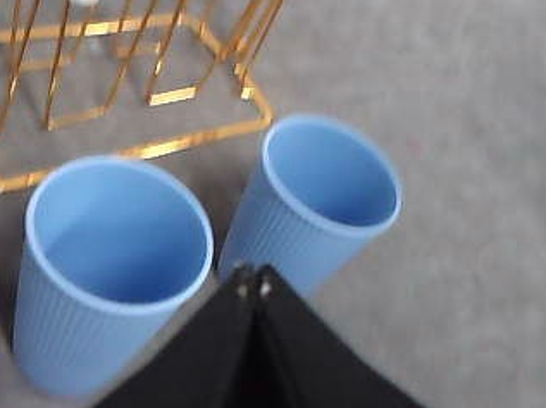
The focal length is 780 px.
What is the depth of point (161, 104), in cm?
58.1
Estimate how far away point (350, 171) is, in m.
0.462
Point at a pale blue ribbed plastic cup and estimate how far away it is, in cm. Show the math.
Position in the image: (121, 243)
Edges: (14, 346), (174, 179)
Apparent span = √((174 − 14)² + (346 − 179)²) = 231 px
True span ≈ 11.1 cm
Distance from the camera = focal length × true span / apparent span = 780 × 11.1 / 231 = 37.5 cm
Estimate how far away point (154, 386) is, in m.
0.090
